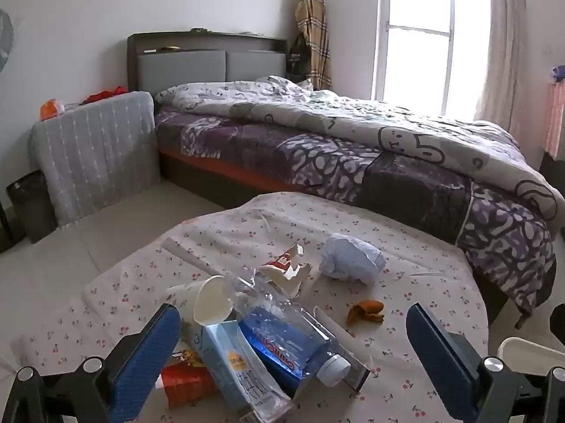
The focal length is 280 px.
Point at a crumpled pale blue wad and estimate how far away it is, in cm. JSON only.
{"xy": [351, 260], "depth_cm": 39.8}
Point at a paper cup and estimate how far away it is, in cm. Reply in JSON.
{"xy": [211, 300], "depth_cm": 30.8}
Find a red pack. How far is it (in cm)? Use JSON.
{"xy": [186, 384], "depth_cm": 24.5}
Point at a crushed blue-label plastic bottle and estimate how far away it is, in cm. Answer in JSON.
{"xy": [290, 341], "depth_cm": 28.2}
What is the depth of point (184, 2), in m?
1.36
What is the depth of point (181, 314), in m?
0.29
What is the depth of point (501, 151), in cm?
89.5
